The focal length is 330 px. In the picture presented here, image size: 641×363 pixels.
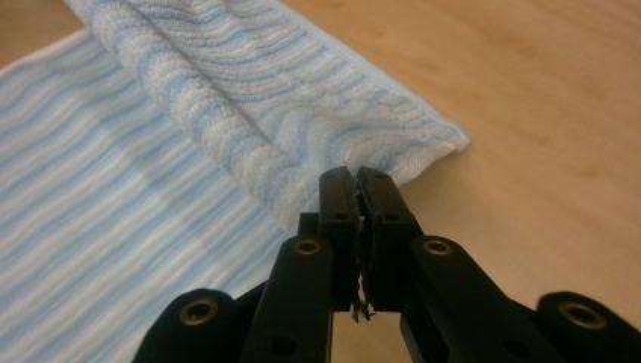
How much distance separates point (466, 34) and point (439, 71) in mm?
45

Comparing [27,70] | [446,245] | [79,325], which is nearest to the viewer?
[446,245]

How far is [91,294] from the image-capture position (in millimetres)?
169

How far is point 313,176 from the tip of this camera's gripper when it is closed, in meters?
0.063

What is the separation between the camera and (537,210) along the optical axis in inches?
7.55

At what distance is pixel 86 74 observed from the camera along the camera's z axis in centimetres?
22.6

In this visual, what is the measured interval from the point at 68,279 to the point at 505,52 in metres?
0.313

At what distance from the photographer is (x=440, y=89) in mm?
225

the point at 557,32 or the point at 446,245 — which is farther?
the point at 557,32

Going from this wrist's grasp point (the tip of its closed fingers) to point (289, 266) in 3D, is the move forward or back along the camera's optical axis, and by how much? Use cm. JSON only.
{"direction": "back", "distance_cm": 4.6}

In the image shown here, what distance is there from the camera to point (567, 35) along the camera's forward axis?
247mm

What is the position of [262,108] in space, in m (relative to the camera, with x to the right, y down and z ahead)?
(-0.036, -0.046, 0.208)

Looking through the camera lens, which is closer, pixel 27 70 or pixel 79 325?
pixel 79 325

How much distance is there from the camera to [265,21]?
241mm

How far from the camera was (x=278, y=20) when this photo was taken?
24.3 centimetres

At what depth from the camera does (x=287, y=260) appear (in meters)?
0.068

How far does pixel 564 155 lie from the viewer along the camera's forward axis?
0.207m

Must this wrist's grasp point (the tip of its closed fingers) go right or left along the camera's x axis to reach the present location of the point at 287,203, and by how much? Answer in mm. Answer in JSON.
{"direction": "left", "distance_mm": 25}

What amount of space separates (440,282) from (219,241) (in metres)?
0.144

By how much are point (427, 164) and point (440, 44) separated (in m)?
0.111

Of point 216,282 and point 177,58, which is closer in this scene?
point 216,282

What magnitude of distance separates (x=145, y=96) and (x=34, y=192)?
0.086m

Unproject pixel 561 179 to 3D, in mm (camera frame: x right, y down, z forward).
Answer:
(148, -1, 200)

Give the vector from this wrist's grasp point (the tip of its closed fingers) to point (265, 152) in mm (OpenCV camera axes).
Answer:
(-39, -23, 69)

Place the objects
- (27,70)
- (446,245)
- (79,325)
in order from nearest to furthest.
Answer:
(446,245) → (79,325) → (27,70)

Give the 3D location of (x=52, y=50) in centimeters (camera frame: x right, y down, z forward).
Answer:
(-19.3, -9.4, 23.5)

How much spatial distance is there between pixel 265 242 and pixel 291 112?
0.079 metres
